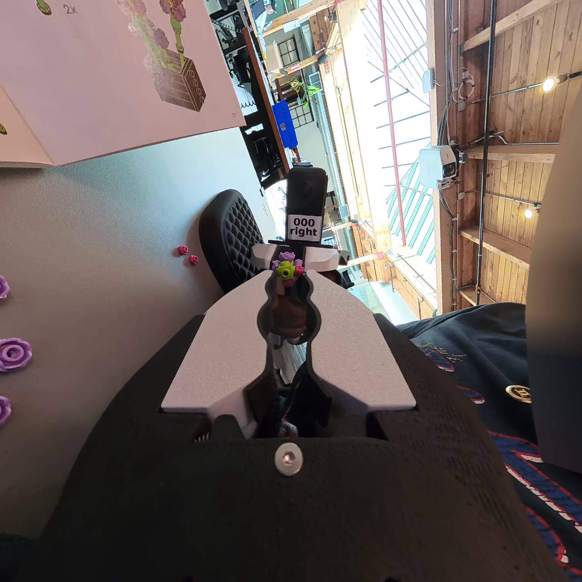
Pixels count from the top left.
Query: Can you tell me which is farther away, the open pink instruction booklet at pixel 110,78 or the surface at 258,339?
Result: The open pink instruction booklet at pixel 110,78 is the farther one.
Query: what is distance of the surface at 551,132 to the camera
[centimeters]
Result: Estimated at 258.0 cm.
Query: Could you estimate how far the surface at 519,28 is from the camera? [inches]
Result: Roughly 102.1 in from the viewpoint.
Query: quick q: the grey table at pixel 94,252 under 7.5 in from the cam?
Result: yep
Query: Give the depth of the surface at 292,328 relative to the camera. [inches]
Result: The depth is 10.4 in.
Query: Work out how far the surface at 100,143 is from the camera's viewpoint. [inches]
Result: Somewhere near 4.4 in.
